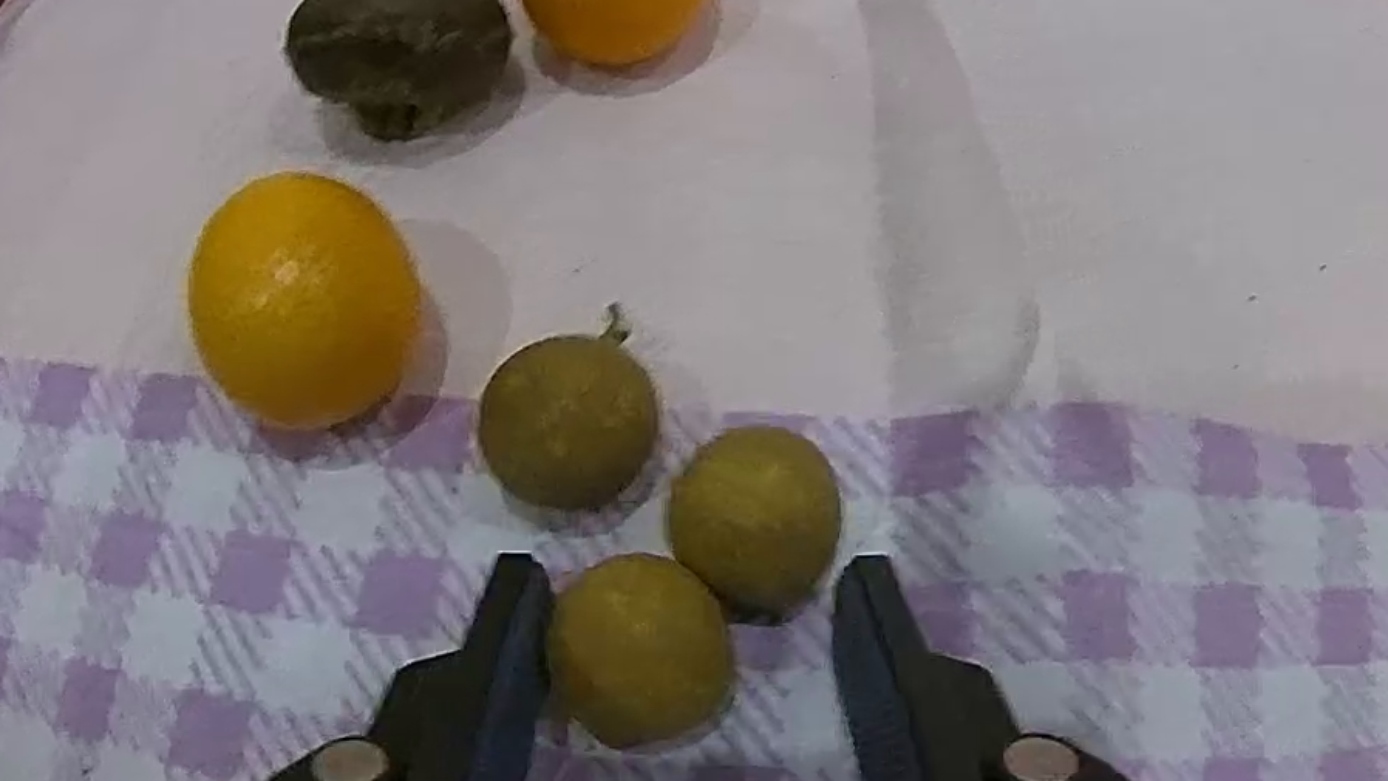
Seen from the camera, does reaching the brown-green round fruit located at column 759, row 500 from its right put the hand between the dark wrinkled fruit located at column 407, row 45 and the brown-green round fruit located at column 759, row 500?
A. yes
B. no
B
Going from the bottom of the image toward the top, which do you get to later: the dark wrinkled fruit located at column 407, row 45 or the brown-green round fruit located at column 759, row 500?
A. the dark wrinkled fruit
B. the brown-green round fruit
A
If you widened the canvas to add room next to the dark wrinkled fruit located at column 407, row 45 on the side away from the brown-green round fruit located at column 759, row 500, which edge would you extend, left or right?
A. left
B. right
A
